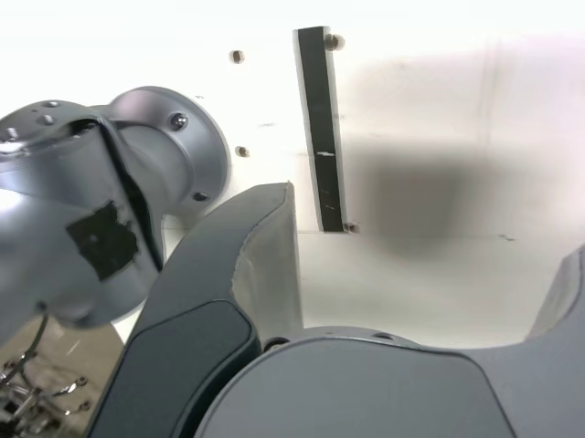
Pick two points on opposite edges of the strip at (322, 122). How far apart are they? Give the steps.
True span ≈ 14.8 cm
Opposite edges: (314, 26), (333, 232)
Span in the image = √((333 − 314)² + (232 − 26)²) = 207 px
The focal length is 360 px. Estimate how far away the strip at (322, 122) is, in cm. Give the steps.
Distance from the camera = focal length × true span ÷ span in the image = 360 × 14.8 ÷ 207 = 25.7 cm
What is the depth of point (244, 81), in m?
0.239
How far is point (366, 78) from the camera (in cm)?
22.1
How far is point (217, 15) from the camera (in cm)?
22.1
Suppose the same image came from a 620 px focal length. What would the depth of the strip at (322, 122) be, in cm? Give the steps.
Distance from the camera = focal length × true span ÷ span in the image = 620 × 14.8 ÷ 207 = 44.3 cm
